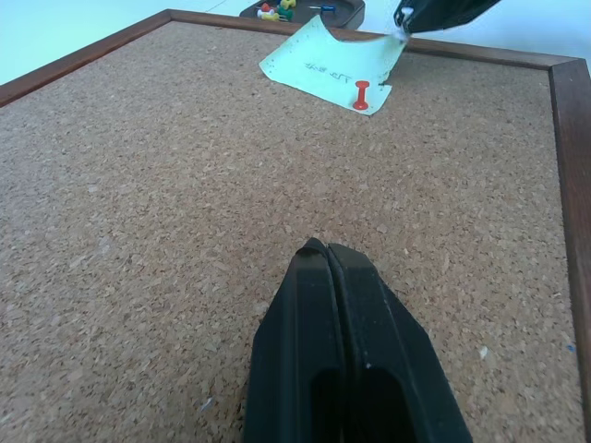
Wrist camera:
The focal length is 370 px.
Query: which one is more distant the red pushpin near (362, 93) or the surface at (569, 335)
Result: The red pushpin near (362, 93).
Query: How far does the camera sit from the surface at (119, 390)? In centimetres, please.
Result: 8.6 centimetres.
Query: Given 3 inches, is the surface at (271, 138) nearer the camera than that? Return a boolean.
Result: False
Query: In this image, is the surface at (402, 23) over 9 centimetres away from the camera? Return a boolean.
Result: True
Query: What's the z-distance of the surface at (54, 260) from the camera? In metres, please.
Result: 0.114 metres.
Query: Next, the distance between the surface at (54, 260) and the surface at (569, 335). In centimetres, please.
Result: 15.0 centimetres.
